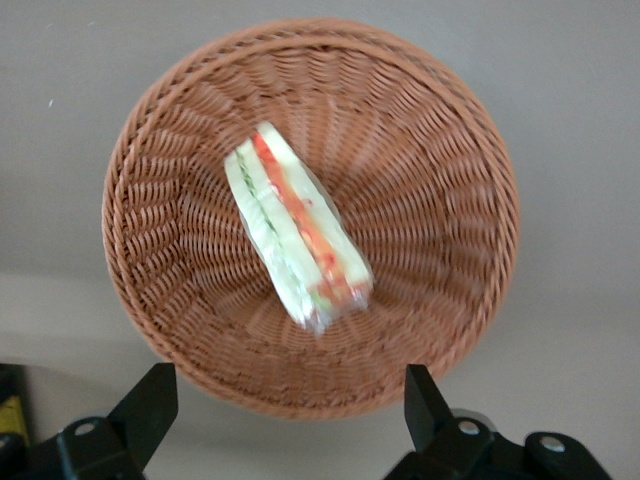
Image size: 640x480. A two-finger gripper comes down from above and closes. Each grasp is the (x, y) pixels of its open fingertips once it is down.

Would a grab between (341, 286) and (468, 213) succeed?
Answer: No

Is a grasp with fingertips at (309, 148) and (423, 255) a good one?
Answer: No

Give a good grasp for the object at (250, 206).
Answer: [[270, 289], [360, 226]]

